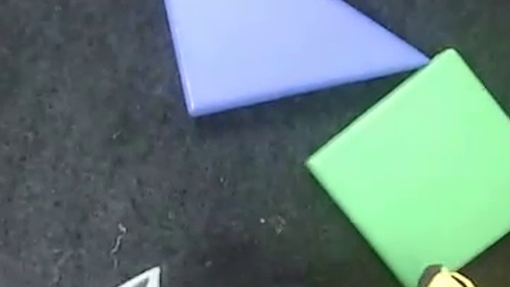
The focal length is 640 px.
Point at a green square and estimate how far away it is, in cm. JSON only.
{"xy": [432, 172], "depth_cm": 12.9}
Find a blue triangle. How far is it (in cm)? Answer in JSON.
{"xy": [261, 35], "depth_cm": 13.0}
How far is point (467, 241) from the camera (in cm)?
13.0
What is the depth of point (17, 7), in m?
0.132
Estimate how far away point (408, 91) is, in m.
0.128
